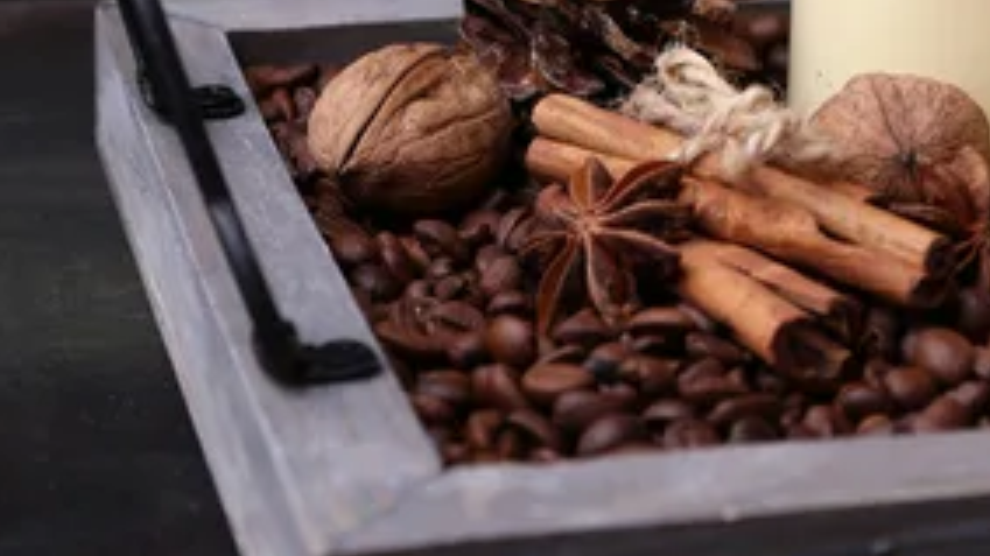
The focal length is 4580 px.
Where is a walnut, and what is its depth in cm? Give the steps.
Position in the image: (411, 131)
Edge pixels: (309, 138), (512, 120)
Span in the image = √((512 − 309)² + (138 − 120)²) = 204 px
Actual span ≈ 3.6 cm
Distance from the camera = focal length × actual span / span in the image = 4580 × 3.6 / 204 = 80.8 cm
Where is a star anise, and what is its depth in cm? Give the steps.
Position in the image: (603, 236)
Edge pixels: (540, 333), (669, 159)
Span in the image = √((669 − 540)² + (333 − 159)²) = 217 px
Actual span ≈ 3.7 cm
Distance from the camera = focal length × actual span / span in the image = 4580 × 3.7 / 217 = 78.1 cm
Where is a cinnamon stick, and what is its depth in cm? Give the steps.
Position in the image: (757, 204)
Edge pixels: (533, 117), (946, 278)
Span in the image = √((946 − 533)² + (278 − 117)²) = 443 px
Actual span ≈ 7.4 cm
Distance from the camera = focal length × actual span / span in the image = 4580 × 7.4 / 443 = 76.5 cm
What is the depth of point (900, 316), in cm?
75.8
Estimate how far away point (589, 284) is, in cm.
76.5
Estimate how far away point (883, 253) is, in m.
0.759
